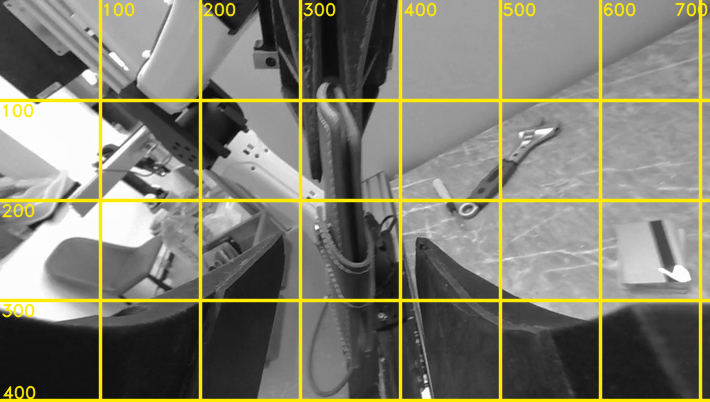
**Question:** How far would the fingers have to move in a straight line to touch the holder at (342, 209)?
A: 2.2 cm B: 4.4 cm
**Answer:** B

